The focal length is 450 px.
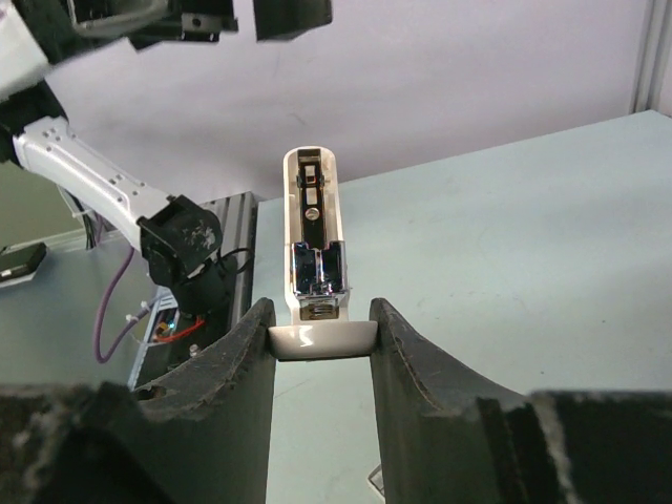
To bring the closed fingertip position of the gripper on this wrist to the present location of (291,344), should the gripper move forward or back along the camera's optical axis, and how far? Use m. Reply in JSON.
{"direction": "back", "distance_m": 0.038}

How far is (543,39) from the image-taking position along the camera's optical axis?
2.430 ft

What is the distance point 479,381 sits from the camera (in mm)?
81

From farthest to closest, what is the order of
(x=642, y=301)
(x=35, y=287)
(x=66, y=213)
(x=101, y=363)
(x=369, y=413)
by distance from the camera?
(x=66, y=213) → (x=35, y=287) → (x=101, y=363) → (x=642, y=301) → (x=369, y=413)

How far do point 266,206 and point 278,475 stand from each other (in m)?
0.494

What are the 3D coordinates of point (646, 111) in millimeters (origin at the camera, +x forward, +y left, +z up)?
(780, -531, 240)

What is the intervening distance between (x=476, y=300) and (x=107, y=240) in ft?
2.155

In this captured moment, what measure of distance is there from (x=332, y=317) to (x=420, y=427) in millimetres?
64

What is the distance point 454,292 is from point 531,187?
9.85 inches

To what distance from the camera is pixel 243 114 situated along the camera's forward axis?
76.2cm

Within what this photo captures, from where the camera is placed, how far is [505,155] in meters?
0.760

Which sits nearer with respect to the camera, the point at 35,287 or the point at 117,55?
the point at 117,55

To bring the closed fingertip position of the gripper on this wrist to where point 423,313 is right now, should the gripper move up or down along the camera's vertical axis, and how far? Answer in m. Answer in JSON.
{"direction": "down", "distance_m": 0.051}

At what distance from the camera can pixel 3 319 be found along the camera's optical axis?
2.232 ft

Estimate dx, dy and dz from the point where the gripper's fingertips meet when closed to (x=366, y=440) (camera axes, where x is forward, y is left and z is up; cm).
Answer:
(25.3, -3.2, -15.0)

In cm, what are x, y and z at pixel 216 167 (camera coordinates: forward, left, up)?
(81.3, 21.6, 15.3)

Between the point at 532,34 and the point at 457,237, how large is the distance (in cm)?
38.8

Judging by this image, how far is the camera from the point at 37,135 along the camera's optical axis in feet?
1.673

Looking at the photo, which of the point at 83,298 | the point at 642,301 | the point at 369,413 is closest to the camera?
the point at 369,413

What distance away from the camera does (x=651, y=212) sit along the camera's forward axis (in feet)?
1.866

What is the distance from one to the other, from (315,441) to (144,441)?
0.398m

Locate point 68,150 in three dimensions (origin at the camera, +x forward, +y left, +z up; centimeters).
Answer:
(51.1, 30.9, 11.7)

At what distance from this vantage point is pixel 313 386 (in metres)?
0.462

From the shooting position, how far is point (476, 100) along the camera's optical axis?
30.94 inches

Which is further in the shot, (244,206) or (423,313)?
(244,206)

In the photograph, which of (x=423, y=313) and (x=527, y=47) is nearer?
(x=423, y=313)

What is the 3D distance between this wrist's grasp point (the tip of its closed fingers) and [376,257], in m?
0.465
